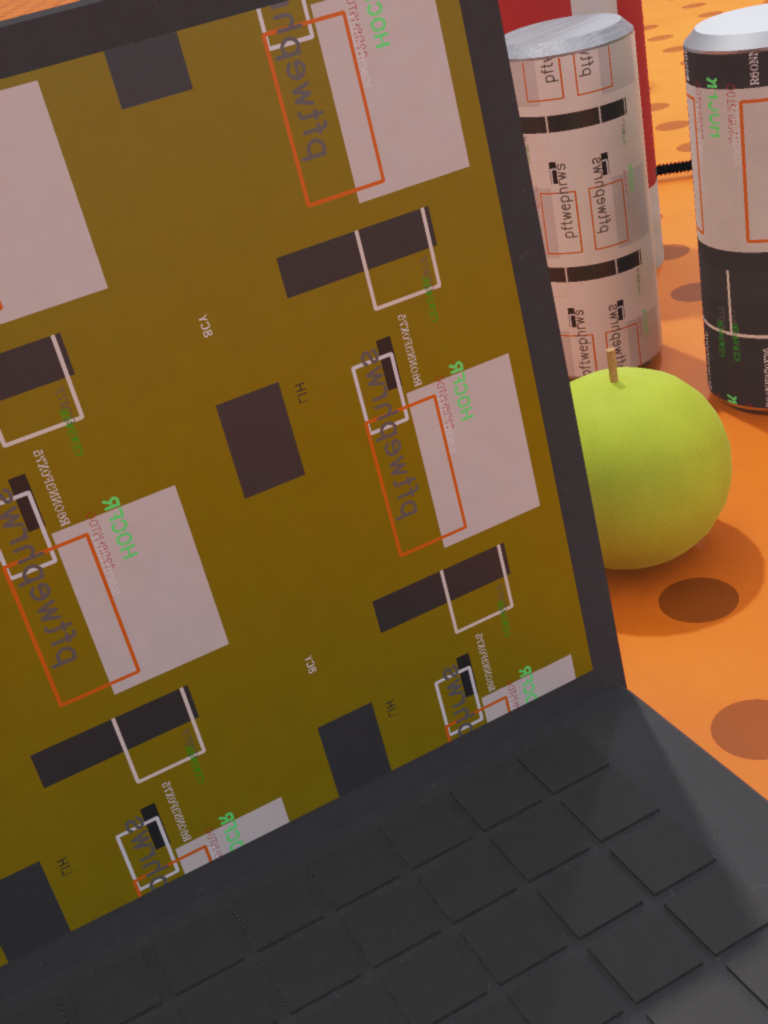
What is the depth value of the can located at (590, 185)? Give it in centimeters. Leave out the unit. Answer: 45.9
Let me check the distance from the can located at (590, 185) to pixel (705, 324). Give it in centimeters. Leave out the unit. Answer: 6.7
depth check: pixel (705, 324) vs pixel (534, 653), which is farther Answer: pixel (705, 324)
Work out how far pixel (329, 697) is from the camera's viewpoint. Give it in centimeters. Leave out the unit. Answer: 28.1
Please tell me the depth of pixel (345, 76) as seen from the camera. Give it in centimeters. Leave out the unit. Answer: 24.1
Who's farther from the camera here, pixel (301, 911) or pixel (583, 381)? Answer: pixel (583, 381)
